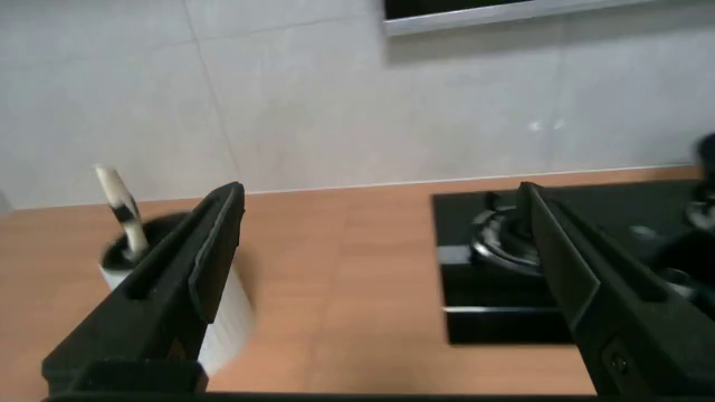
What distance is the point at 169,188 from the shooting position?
1073 millimetres

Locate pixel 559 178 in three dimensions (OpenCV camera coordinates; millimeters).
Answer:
(499, -57, 887)

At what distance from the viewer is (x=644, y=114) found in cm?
82.3

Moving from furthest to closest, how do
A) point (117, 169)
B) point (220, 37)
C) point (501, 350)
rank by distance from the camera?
point (117, 169)
point (220, 37)
point (501, 350)

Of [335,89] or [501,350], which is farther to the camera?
[335,89]

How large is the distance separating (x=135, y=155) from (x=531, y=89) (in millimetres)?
1050

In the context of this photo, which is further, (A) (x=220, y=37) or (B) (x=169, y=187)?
(B) (x=169, y=187)

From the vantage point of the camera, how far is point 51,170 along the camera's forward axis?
1.088 m

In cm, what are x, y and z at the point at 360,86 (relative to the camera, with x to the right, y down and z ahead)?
(1.0, -26.7, 84.4)

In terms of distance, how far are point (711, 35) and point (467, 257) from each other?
0.676 meters

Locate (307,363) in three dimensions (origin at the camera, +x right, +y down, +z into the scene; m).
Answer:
(-0.069, 0.231, 0.515)

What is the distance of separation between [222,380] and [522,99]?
81.3 centimetres

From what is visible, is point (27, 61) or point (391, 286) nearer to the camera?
point (391, 286)

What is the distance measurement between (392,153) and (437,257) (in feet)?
1.130

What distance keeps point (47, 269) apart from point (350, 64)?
825 millimetres

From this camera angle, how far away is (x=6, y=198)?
1.144m

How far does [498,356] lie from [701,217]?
52.7 cm

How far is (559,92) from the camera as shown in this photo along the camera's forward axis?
0.811 m

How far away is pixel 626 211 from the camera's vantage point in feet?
2.387

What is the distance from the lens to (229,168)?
1.011 meters

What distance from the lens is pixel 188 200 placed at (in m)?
1.030

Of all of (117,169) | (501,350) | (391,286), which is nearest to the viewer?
(501,350)

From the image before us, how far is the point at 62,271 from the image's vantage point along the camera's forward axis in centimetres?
79.5
